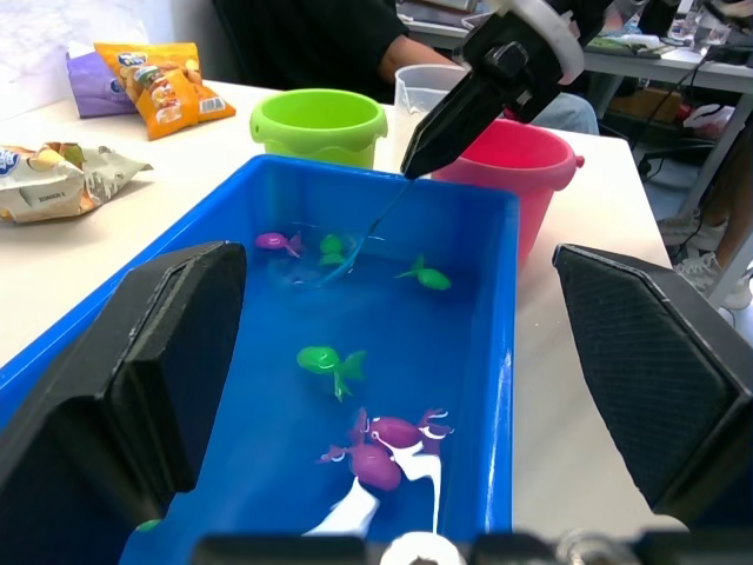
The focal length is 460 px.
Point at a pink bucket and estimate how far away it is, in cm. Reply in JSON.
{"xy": [521, 159], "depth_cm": 38.8}
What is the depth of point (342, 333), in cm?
28.2
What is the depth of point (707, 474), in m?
0.059
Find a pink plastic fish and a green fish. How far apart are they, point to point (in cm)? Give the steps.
Pink plastic fish: at (273, 240), depth ≈ 34.7 cm
Green fish: at (320, 359), depth ≈ 25.6 cm
Difference in the image plane ≈ 8.6 cm
Depth difference = 34.7 - 25.6 = 9.1 cm
Total distance = sqrt(difference in the image plane^2 + depth difference^2) = sqrt(8.6^2 + 9.1^2) = 12.5 cm
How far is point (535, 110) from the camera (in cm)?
26.8
